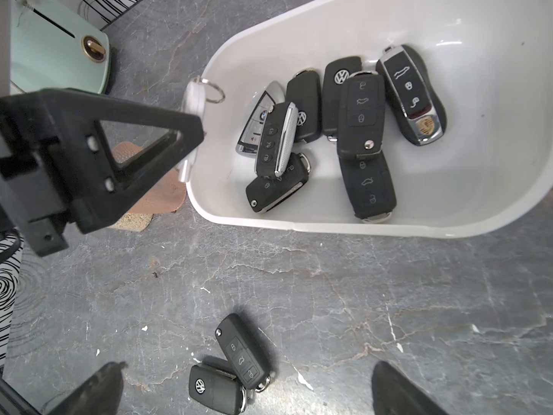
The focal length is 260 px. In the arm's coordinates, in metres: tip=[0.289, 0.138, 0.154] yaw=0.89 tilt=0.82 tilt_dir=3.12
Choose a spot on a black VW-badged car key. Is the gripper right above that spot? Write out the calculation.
Black VW-badged car key: pixel (304, 85)
Going straight down, the gripper lands at: (344, 310)
Offset right in the picture: about -0.023 m
Offset up in the picture: about 0.191 m
Picture right, in the arm's axes = (cos(yaw), sin(yaw)) = (cos(0.89), sin(0.89)) = (0.629, 0.777)
Picture up, in the arm's axes = (-sin(yaw), cos(yaw)) = (-0.777, 0.629)
Move = offset right * picture right + offset up * picture up = -0.023 * (0.629, 0.777) + 0.191 * (-0.777, 0.629) = (-0.163, 0.102) m
Target = tip + move = (0.289, 0.138) + (-0.163, 0.102) = (0.126, 0.240) m
Distance to move = sqrt((-0.163)^2 + 0.102^2) = 0.192 m
Lined up (within 0.02 m)? 0.192 >= 0.02, so no
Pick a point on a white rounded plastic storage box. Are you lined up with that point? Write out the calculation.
White rounded plastic storage box: pixel (492, 44)
Going straight down, the gripper lands at: (344, 310)
Offset right in the picture: about 0.108 m
Offset up in the picture: about 0.174 m
Picture right, in the arm's axes = (cos(yaw), sin(yaw)) = (cos(0.89), sin(0.89)) = (0.629, 0.777)
Picture up, in the arm's axes = (-sin(yaw), cos(yaw)) = (-0.777, 0.629)
Move = offset right * picture right + offset up * picture up = 0.108 * (0.629, 0.777) + 0.174 * (-0.777, 0.629) = (-0.067, 0.193) m
Target = tip + move = (0.289, 0.138) + (-0.067, 0.193) = (0.222, 0.331) m
Distance to move = sqrt((-0.067)^2 + 0.193^2) = 0.204 m
Lined up (within 0.02 m)? 0.204 >= 0.02, so no
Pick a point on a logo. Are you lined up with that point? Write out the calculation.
Logo: pixel (343, 74)
Going straight down, the gripper lands at: (344, 310)
Offset right in the picture: about 0.012 m
Offset up in the picture: about 0.189 m
Picture right, in the arm's axes = (cos(yaw), sin(yaw)) = (cos(0.89), sin(0.89)) = (0.629, 0.777)
Picture up, in the arm's axes = (-sin(yaw), cos(yaw)) = (-0.777, 0.629)
Move = offset right * picture right + offset up * picture up = 0.012 * (0.629, 0.777) + 0.189 * (-0.777, 0.629) = (-0.139, 0.128) m
Target = tip + move = (0.289, 0.138) + (-0.139, 0.128) = (0.150, 0.266) m
Distance to move = sqrt((-0.139)^2 + 0.128^2) = 0.189 m
Lined up (within 0.02 m)? 0.189 >= 0.02, so no
